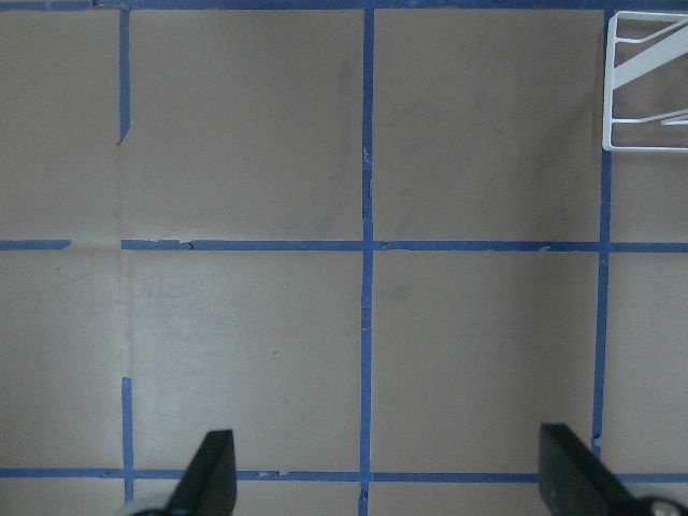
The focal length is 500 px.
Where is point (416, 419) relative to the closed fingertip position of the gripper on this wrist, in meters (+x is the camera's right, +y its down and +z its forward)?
(0.061, 0.109, 0.354)

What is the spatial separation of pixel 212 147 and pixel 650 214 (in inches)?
17.49

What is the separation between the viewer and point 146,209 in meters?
0.50

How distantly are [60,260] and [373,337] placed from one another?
328 millimetres

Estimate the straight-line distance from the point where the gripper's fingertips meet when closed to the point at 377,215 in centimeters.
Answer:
35.7

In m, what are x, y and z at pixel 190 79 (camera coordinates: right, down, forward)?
(-0.154, -0.178, 0.496)

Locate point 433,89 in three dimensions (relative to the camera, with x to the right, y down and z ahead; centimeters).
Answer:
(8.7, -16.7, 49.5)

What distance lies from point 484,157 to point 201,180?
283 mm

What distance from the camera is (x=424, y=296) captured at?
50.7 centimetres

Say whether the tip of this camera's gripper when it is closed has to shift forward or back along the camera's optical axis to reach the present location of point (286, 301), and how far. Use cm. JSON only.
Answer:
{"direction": "forward", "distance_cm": 34.8}

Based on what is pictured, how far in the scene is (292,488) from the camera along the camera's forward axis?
1.705ft

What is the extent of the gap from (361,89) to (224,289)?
24.3 centimetres

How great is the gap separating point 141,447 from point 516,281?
422mm

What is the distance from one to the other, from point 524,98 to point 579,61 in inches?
2.57

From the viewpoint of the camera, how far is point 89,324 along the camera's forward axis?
0.51 meters

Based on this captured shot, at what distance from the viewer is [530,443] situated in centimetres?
51.4

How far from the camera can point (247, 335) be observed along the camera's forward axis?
51.1 centimetres

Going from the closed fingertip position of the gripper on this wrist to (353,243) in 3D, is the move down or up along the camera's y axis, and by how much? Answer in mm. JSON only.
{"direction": "up", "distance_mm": 72}

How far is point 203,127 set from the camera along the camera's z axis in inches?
19.64

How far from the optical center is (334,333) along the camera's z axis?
0.51m

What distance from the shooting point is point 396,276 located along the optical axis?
0.51 meters

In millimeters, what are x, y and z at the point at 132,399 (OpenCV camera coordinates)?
(-220, 146, 516)
